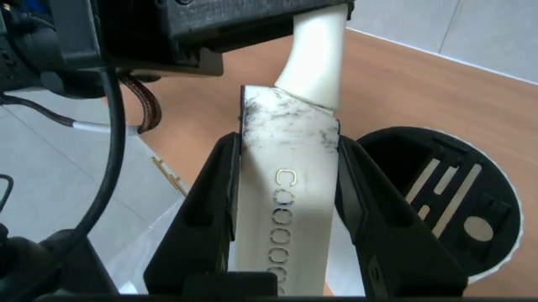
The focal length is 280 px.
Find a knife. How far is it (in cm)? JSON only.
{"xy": [315, 50], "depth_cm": 11.9}
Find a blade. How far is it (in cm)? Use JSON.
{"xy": [289, 193], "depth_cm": 12.2}
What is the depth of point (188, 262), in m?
0.07
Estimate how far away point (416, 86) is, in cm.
58.3
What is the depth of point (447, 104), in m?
0.54
